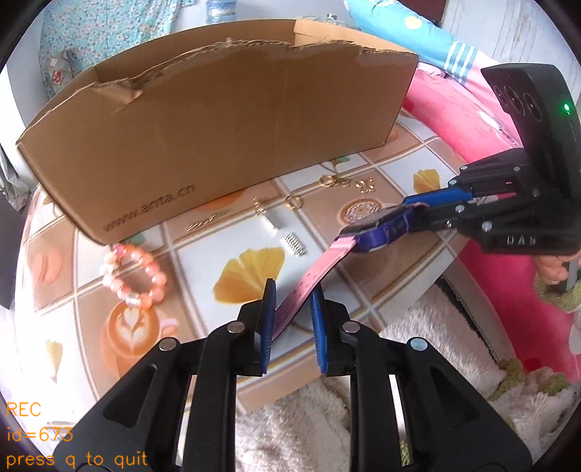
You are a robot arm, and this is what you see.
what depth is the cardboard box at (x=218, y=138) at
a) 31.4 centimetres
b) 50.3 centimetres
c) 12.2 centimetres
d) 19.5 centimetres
c
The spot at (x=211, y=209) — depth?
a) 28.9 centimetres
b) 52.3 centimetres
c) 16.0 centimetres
c
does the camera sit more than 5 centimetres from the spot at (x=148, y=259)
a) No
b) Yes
b
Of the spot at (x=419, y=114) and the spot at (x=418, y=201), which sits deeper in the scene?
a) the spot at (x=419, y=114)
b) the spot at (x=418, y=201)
a
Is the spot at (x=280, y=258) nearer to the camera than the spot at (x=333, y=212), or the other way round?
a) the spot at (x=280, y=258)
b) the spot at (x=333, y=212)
a
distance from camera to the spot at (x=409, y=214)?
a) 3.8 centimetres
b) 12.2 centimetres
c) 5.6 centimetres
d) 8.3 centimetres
b
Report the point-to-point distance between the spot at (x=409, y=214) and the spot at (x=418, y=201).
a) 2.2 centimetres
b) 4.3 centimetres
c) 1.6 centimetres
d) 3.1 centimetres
b
